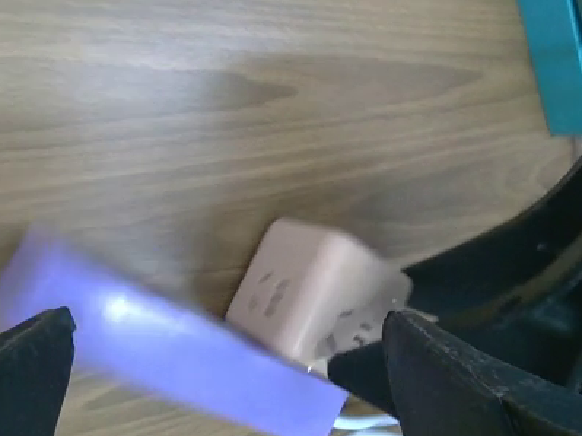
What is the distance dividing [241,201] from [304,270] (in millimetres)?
53

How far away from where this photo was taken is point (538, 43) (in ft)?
1.20

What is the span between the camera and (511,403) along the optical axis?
8.5cm

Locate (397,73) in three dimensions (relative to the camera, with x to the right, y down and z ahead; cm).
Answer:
(5.7, -7.7, 31.6)

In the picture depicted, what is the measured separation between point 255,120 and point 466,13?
149mm

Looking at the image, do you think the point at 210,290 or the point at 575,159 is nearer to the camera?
the point at 210,290

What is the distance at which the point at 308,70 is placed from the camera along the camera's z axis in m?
0.28

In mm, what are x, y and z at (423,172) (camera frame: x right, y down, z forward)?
(76, -26, 338)

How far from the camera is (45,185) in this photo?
0.22 m

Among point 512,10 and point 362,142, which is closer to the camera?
point 362,142

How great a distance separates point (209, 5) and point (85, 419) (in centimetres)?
19.1

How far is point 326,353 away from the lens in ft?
0.79

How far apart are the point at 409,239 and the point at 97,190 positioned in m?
0.18

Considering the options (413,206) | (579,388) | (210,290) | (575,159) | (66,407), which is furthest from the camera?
(575,159)

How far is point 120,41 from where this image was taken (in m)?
0.23

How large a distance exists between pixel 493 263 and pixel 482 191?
4.38 inches

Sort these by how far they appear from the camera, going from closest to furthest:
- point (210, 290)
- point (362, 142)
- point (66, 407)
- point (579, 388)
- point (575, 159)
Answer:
1. point (579, 388)
2. point (66, 407)
3. point (210, 290)
4. point (362, 142)
5. point (575, 159)

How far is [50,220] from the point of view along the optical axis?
22.6cm

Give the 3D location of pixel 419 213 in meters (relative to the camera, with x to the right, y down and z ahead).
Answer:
(0.075, -0.002, 0.341)

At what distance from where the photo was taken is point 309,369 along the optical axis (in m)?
0.24

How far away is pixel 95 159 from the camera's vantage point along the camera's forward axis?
23.3cm

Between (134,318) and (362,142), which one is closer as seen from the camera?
(134,318)

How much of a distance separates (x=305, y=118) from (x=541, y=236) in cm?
12.2
